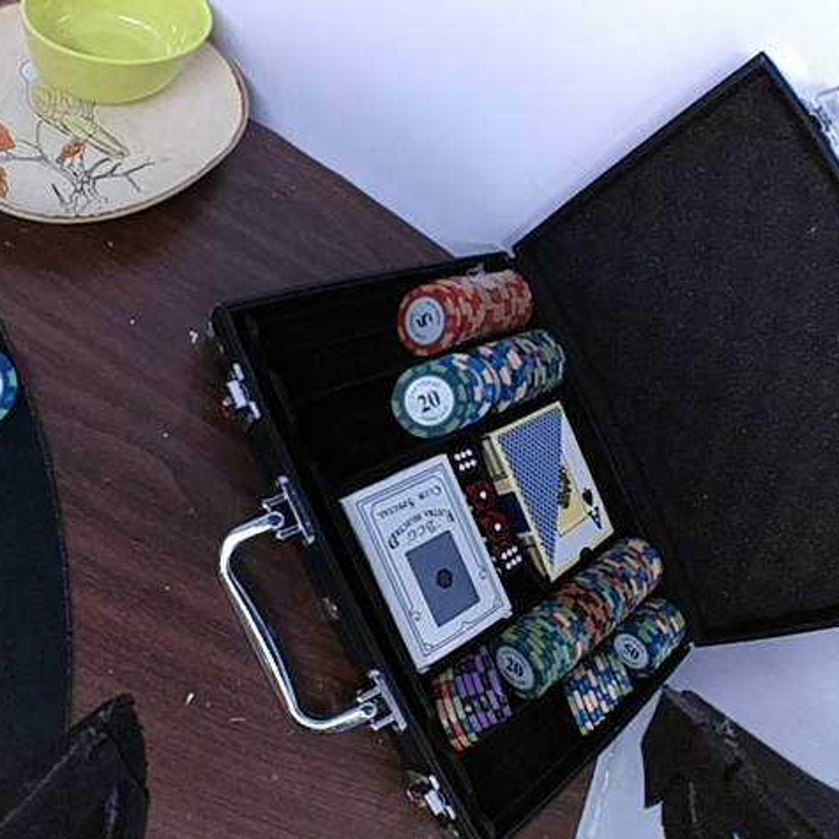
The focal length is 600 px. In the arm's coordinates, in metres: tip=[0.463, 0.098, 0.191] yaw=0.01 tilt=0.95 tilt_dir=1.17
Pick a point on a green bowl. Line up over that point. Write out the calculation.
Green bowl: pixel (106, 62)
Where the gripper would land: (202, 696)
Error right in the image ~ -0.107 m
Error up in the image ~ 0.279 m
Image right, in the arm's axes = (cos(yaw), sin(yaw)) = (cos(0.01), sin(0.01)) = (1.000, 0.010)
Image up, in the arm's axes = (-sin(yaw), cos(yaw)) = (-0.010, 1.000)
Move = error right * image right + error up * image up = -0.107 * (1.000, 0.010) + 0.279 * (-0.010, 1.000) = (-0.110, 0.278) m
Target = tip + move = (0.463, 0.098) + (-0.110, 0.278) = (0.353, 0.376) m
Distance to move = sqrt((-0.110)**2 + 0.278**2) = 0.299 m
Already lined up (within 0.02 m)? 0.299 >= 0.02, so no
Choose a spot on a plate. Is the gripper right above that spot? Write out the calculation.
Plate: pixel (43, 154)
Where the gripper would land: (202, 696)
Error right in the image ~ -0.129 m
Error up in the image ~ 0.254 m
Image right, in the arm's axes = (cos(yaw), sin(yaw)) = (cos(0.01), sin(0.01)) = (1.000, 0.010)
Image up, in the arm's axes = (-sin(yaw), cos(yaw)) = (-0.010, 1.000)
Move = error right * image right + error up * image up = -0.129 * (1.000, 0.010) + 0.254 * (-0.010, 1.000) = (-0.132, 0.253) m
Target = tip + move = (0.463, 0.098) + (-0.132, 0.253) = (0.331, 0.351) m
Distance to move = sqrt((-0.132)**2 + 0.253**2) = 0.285 m
Lined up (within 0.02 m)? 0.285 >= 0.02, so no
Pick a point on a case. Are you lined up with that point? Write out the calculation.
Case: pixel (749, 393)
Where the gripper would land: (202, 696)
Error right in the image ~ 0.248 m
Error up in the image ~ 0.145 m
Image right, in the arm's axes = (cos(yaw), sin(yaw)) = (cos(0.01), sin(0.01)) = (1.000, 0.010)
Image up, in the arm's axes = (-sin(yaw), cos(yaw)) = (-0.010, 1.000)
Move = error right * image right + error up * image up = 0.248 * (1.000, 0.010) + 0.145 * (-0.010, 1.000) = (0.247, 0.147) m
Target = tip + move = (0.463, 0.098) + (0.247, 0.147) = (0.710, 0.245) m
Distance to move = sqrt(0.247**2 + 0.147**2) = 0.287 m
Lined up (within 0.02 m)? 0.287 >= 0.02, so no
